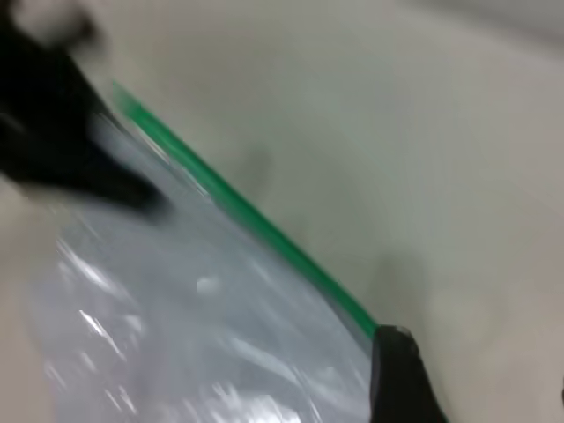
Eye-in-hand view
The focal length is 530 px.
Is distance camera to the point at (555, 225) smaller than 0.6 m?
Yes
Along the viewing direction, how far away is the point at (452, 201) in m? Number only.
0.328
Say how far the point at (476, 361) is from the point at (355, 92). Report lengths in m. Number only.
0.207
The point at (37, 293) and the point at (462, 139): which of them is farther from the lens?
point at (37, 293)
